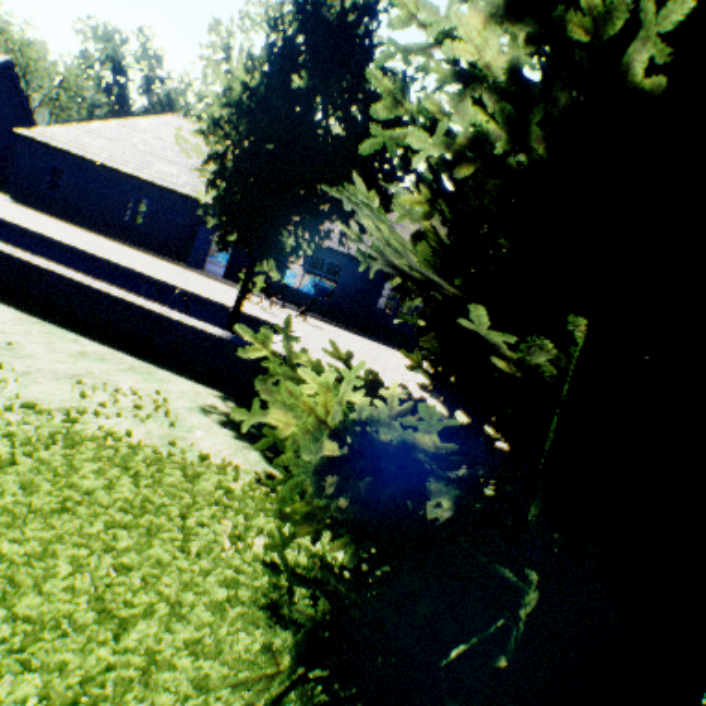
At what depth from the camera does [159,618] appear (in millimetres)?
3819

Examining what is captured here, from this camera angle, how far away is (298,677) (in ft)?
11.1

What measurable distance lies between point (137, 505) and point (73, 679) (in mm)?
2033

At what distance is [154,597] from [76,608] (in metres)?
0.52

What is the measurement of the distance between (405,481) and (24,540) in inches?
103

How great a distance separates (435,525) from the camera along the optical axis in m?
4.12

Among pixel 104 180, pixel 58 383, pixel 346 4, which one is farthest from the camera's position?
pixel 104 180

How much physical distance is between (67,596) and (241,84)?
30.5ft

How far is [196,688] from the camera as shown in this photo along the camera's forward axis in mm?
3387

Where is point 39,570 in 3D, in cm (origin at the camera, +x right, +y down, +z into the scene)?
(-202, 139, 386)

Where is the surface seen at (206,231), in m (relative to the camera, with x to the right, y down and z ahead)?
(-7.49, -6.21, 30.05)

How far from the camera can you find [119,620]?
367 cm

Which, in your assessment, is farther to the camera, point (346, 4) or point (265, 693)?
point (346, 4)

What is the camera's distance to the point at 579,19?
9.61 ft

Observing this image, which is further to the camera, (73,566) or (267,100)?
(267,100)

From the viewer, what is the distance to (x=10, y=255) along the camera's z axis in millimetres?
10466

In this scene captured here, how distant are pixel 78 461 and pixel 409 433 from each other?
357cm

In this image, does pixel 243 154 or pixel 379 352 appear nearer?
pixel 243 154

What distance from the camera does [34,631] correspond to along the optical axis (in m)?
3.32

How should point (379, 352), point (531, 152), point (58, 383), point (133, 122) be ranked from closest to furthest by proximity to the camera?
point (531, 152)
point (58, 383)
point (379, 352)
point (133, 122)

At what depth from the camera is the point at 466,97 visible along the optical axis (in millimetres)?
3694

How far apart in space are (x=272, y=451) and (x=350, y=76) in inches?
266

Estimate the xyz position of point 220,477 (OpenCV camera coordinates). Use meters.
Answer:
(-1.38, 1.30, 6.24)
